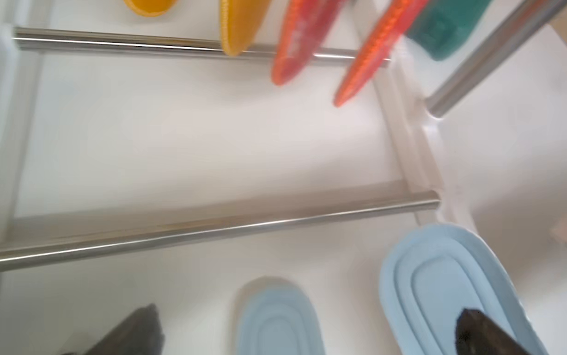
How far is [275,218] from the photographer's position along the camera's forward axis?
0.256 metres

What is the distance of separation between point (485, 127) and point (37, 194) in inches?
18.50

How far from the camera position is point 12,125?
0.797 feet

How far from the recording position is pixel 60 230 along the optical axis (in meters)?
0.241

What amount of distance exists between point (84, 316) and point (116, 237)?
0.052m

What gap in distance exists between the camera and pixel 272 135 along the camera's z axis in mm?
305

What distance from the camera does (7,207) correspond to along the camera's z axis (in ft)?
0.776

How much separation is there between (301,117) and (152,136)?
14.2 cm

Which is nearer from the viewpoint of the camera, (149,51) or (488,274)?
(488,274)

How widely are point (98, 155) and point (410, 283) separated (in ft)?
0.818

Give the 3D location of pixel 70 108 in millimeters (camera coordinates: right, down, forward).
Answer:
(-178, -55, 273)

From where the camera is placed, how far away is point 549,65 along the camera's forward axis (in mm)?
465

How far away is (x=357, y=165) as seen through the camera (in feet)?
1.029

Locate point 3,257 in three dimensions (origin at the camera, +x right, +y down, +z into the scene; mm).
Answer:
(-163, 43, 201)

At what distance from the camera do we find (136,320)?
9.3 centimetres

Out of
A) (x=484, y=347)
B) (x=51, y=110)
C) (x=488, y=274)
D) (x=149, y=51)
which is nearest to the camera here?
(x=484, y=347)

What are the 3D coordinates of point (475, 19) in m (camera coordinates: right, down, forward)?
(0.256, -0.197, 0.376)

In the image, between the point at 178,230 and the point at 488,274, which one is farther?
the point at 178,230

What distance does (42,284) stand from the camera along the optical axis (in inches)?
8.98

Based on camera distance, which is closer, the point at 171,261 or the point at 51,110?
the point at 171,261

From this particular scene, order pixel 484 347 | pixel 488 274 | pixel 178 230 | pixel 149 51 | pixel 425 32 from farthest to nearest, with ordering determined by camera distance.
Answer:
pixel 425 32
pixel 149 51
pixel 178 230
pixel 488 274
pixel 484 347

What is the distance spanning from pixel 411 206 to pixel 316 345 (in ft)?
0.445

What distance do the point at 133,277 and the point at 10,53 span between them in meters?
0.185
